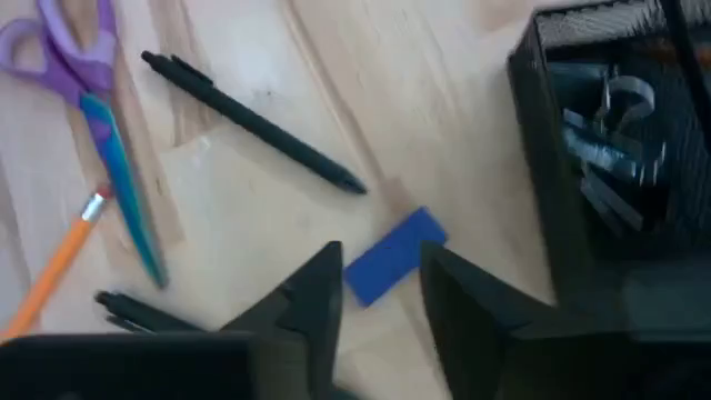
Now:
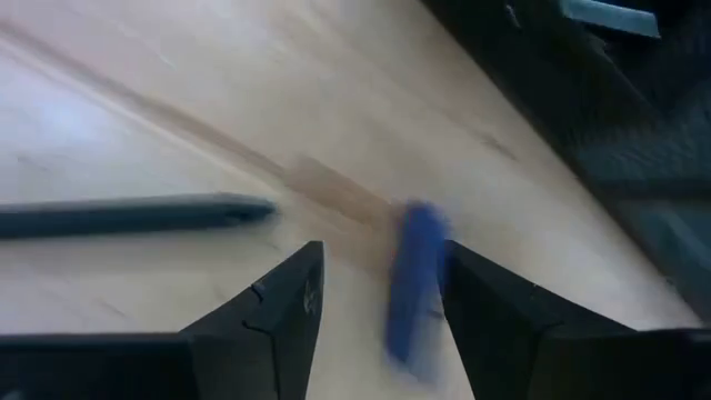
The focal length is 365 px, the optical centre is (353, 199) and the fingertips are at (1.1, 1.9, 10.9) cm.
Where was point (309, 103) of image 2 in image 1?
[420, 152]
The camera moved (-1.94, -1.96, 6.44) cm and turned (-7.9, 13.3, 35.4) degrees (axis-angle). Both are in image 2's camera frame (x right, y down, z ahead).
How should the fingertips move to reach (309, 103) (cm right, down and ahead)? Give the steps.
Same point in image 1: (420, 152)
Lens distortion: small
With the camera's turn undone = (420, 152) rotated by (7.9, -13.3, -35.4) degrees = (284, 97)
Disparity in x = 284 - 309 = -25 px
Pixels from centre = 284 - 353 = -69 px
Depth = (focal length * move right - pixels from centre * move ahead) / disparity = (365 * (-1.94) - (-69) * 6.44) / (-25) = (-708.1 - (-444.36)) / (-25) = -263.74 / (-25) = 10.5 cm
Right of the camera = (x - centre x) * depth / focal length = (309 - 353) * 10.5 / 365 = -1.3 cm
Down from the camera = (y - centre y) * depth / focal length = (103 - 199) * 10.5 / 365 = -2.8 cm
From the fingertips = (right, down, depth) - fingertips = (-1.3, -2.8, 10.5) - (1.1, 1.9, 10.9) = (-2.4, -4.7, -0.4) cm
Between the fingers? no
